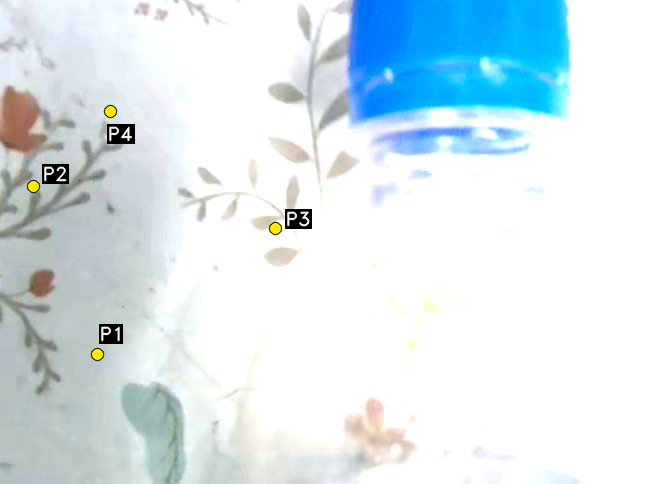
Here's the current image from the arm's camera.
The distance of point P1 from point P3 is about 4.7 cm.
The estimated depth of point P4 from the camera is 12.3 cm.
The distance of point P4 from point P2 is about 2.2 cm.
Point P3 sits 11.3 cm from the camera.
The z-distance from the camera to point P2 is 12.9 cm.
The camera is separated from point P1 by 12.6 cm.
